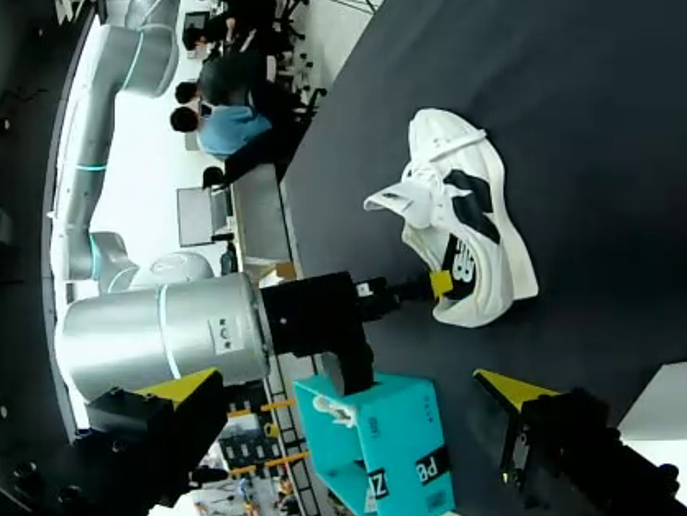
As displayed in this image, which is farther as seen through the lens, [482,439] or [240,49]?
[240,49]

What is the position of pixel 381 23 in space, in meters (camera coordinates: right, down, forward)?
(0.070, -0.441, 0.542)

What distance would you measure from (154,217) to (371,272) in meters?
3.136

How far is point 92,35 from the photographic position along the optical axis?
271.8cm

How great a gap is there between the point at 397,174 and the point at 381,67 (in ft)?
0.683

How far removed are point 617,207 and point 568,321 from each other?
13.8 cm

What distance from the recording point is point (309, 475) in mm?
3156

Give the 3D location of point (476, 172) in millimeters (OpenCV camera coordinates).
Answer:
(154, -98, 374)

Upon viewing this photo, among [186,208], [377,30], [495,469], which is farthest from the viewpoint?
[186,208]

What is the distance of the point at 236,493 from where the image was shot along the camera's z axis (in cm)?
279.4

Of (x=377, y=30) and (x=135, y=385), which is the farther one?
(x=377, y=30)

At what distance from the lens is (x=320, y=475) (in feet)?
2.627

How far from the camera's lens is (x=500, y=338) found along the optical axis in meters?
0.418

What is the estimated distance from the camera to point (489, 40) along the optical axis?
1.135ft

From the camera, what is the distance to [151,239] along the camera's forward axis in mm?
3067

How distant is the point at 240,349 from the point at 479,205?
0.288 meters

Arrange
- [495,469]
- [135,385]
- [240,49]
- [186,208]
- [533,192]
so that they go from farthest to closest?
[186,208]
[240,49]
[495,469]
[533,192]
[135,385]

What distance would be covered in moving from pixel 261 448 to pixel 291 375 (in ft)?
2.915

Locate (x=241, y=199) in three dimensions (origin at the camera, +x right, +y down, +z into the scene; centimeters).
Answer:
(-112.3, -64.5, 367.3)

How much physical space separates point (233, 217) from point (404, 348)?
2526mm

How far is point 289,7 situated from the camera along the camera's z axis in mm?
2839

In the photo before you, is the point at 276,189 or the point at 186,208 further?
the point at 276,189

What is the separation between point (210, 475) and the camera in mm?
2139
